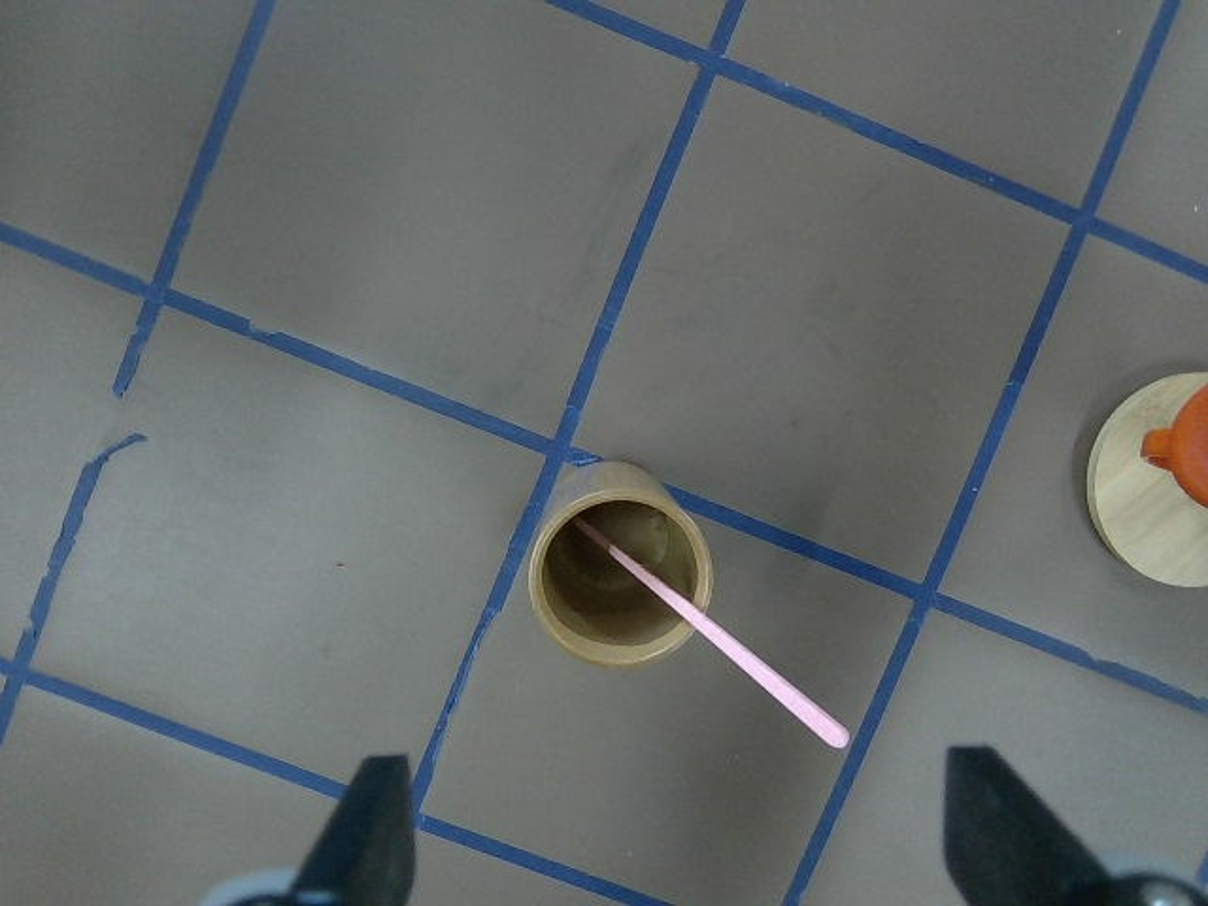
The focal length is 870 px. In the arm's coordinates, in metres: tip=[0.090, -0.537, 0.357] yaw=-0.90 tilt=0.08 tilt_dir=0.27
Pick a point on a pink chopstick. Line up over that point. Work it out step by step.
Pink chopstick: pixel (782, 689)
Where the gripper would land: (617, 556)
Error right in the image ~ 0.058 m
Error up in the image ~ -0.037 m
Image right, in the arm's axes = (cos(yaw), sin(yaw)) = (cos(-0.90), sin(-0.90)) = (0.622, -0.783)
Image up, in the arm's axes = (-sin(yaw), cos(yaw)) = (0.783, 0.622)
Move = error right * image right + error up * image up = 0.058 * (0.622, -0.783) + (-0.037) * (0.783, 0.622) = (0.007, -0.068) m
Goal = tip + move = (0.090, -0.537) + (0.007, -0.068) = (0.097, -0.605) m
Distance to move = sqrt(0.007**2 + (-0.068)**2) = 0.068 m
Lined up before moving (within 0.02 m)? 0.068 >= 0.02, so no
